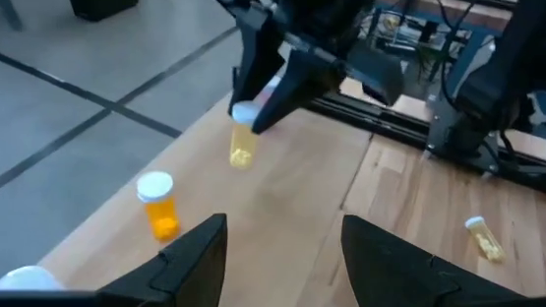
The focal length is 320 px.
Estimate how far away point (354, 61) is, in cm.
25.5
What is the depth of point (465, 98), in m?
0.549
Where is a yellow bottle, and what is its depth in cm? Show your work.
Position in the image: (155, 183)
Endpoints: (144, 208), (173, 204)
Size in pixels = √((173 - 144)² + (208 - 204)²) = 29 px
Physical size ≈ 2.2 cm
Distance from the camera = focal length × physical size / size in pixels = 320 × 2.2 / 29 = 24.3 cm
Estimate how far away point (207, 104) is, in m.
2.147
